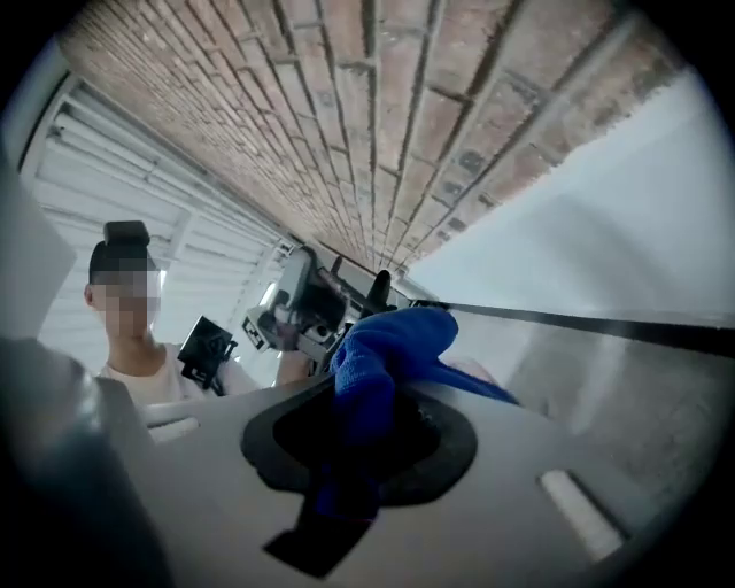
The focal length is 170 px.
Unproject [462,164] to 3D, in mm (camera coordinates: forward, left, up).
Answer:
(191, -134, 171)

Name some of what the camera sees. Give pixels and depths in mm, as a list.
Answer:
- cloth (388, 346): 101 mm

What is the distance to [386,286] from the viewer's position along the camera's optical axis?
106.9 cm

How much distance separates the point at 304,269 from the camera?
0.649 feet

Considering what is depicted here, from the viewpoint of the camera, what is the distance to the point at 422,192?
302 mm

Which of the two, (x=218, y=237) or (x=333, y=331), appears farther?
(x=218, y=237)

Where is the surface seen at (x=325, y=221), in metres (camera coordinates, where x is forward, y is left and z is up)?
(0.934, 0.224, 0.383)

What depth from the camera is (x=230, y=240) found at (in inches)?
88.41

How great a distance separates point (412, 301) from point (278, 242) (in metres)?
2.600

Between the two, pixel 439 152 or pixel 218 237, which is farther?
pixel 218 237

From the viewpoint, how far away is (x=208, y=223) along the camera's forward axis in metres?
1.736

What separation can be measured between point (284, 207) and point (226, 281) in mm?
2413

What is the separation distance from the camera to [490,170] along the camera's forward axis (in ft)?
0.559

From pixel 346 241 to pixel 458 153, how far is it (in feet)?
3.378

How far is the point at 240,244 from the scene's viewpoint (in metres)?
2.485

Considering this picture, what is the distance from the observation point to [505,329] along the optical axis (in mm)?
482

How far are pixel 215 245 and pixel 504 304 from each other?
10.220 feet

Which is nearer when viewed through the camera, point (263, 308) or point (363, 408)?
point (363, 408)
